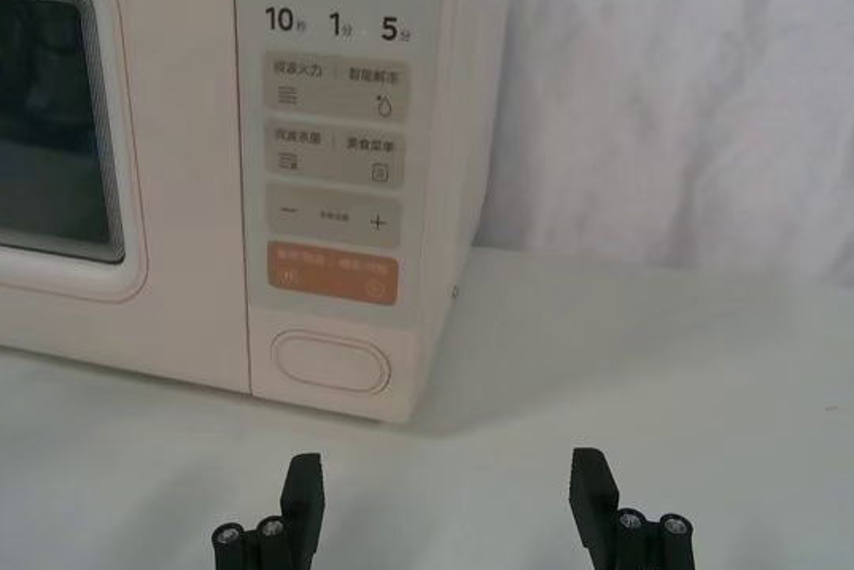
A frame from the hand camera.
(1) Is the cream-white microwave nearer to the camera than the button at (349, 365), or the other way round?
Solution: the cream-white microwave
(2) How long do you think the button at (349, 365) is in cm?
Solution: 5.6 cm
